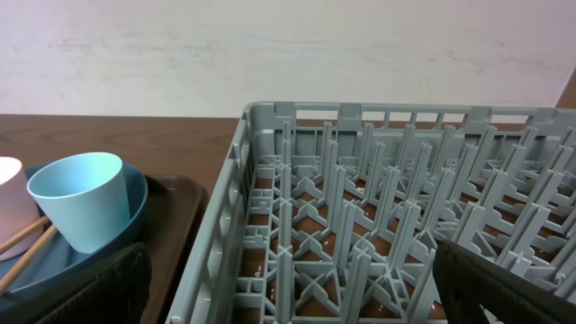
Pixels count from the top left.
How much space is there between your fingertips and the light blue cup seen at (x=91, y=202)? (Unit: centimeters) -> 23.6
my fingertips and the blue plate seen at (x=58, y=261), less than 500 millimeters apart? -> Yep.
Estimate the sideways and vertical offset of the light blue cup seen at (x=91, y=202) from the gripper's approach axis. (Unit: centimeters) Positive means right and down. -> -17.3, 6.9
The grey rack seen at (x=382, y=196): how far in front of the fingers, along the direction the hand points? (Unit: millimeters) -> 195
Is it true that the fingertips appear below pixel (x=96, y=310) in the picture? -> Nope.
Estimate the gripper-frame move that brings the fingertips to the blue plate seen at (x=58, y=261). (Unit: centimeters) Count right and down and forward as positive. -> -22.6, 13.9, 14.6
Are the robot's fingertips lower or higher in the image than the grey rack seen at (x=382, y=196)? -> Lower.
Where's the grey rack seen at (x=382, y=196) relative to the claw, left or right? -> right
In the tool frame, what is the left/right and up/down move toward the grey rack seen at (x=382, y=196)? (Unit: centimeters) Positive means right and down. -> 10.2, 9.2
